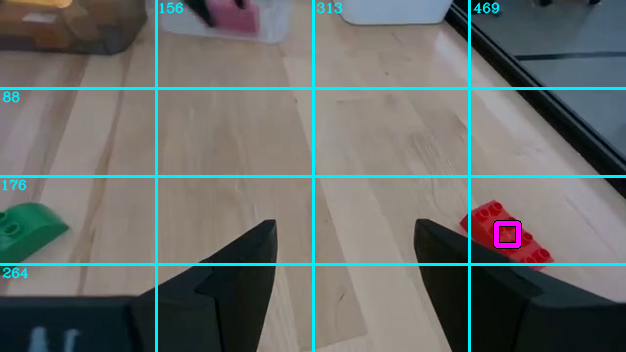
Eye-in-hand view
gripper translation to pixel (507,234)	right: 13.9cm / down: 7.2cm / forward: 11.9cm
